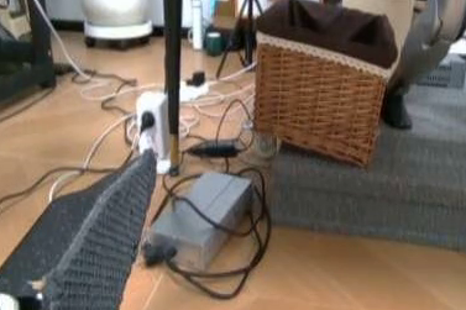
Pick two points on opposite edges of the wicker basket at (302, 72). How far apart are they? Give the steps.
Real size ≈ 29.2 cm
Edges: (257, 61), (384, 94)
Apparent size = √((384 - 257)² + (94 - 61)²) = 131 px
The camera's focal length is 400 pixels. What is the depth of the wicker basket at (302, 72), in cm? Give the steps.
Depth = focal length · real size / apparent size = 400 · 29.2 / 131 = 89.2 cm
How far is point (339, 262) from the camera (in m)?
0.849
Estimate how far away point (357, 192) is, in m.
0.907
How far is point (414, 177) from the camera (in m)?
0.908
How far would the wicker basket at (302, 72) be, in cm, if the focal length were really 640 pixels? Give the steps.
Depth = focal length · real size / apparent size = 640 · 29.2 / 131 = 142.7 cm
